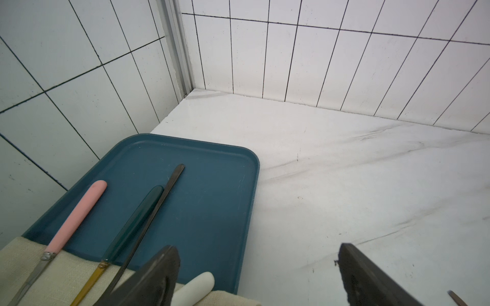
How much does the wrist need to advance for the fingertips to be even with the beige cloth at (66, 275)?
3 cm
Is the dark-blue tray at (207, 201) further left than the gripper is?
yes
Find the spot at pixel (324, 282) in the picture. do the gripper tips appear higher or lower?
higher
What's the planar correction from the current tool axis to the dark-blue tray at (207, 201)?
left 6 cm, down 7 cm
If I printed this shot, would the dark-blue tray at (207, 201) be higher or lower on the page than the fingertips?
higher
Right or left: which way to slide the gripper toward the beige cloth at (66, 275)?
left
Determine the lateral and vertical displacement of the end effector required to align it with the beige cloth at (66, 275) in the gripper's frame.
left 17 cm, down 8 cm
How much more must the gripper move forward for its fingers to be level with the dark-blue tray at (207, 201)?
11 cm
